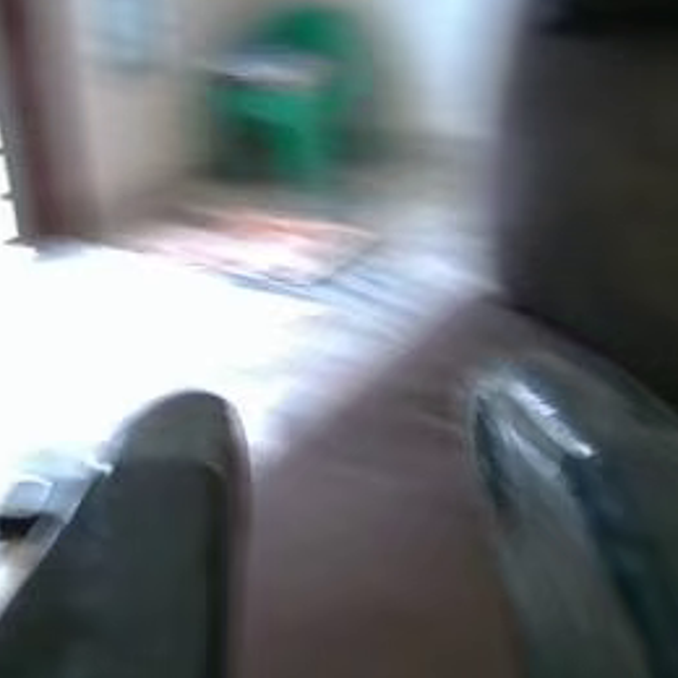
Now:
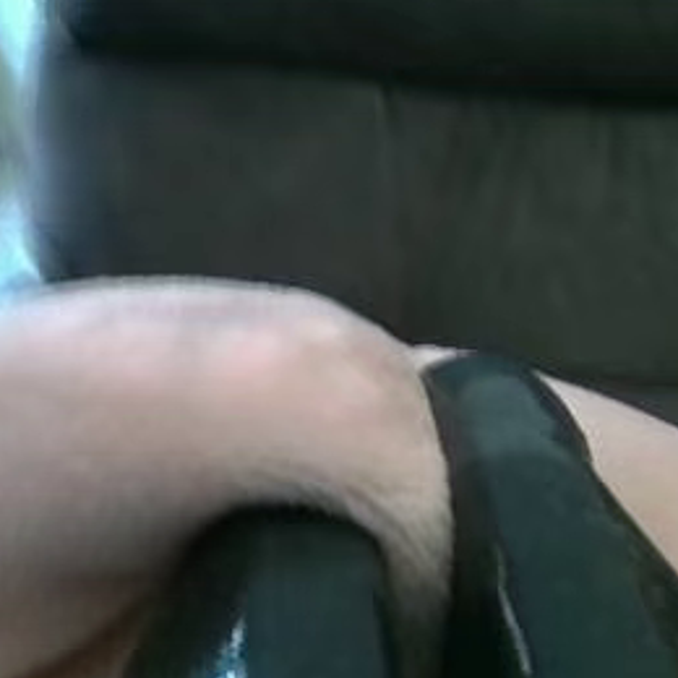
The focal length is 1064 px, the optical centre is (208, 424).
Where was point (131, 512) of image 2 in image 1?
moved
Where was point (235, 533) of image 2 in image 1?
moved
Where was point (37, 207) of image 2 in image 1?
[500, 209]
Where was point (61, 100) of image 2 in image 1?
[536, 81]
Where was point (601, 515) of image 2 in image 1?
on the gripper
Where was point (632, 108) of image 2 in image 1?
out of view
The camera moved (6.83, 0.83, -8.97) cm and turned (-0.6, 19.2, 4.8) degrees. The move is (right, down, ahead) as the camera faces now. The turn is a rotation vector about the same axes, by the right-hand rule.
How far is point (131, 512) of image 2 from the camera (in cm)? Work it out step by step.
In image 1: it moved, so can't triangulate
Depth by eye ≈ 6.8 cm
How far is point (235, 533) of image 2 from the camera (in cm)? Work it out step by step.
In image 1: it moved, so can't triangulate
Depth by eye ≈ 6.6 cm
